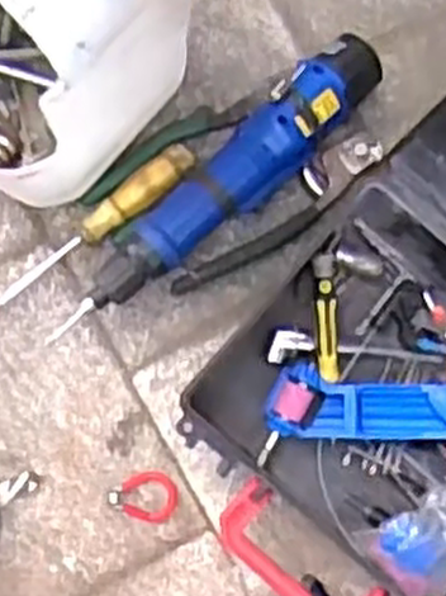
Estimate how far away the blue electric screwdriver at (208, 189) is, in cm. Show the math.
Edges: (49, 342), (366, 42)
Actual span across the view ≈ 32.2 cm
Span in the image = √((366 − 49)² + (342 − 42)²) = 436 px
Focal length ≈ 1010 px
Distance = focal length × actual span / span in the image = 1010 × 32.2 / 436 = 74.6 cm
